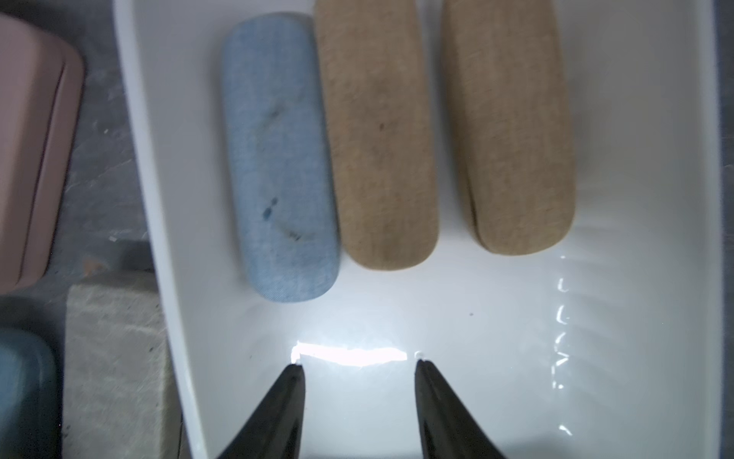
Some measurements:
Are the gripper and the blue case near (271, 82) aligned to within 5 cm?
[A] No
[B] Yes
A
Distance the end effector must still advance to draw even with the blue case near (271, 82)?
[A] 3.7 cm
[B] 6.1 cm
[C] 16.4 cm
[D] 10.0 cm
D
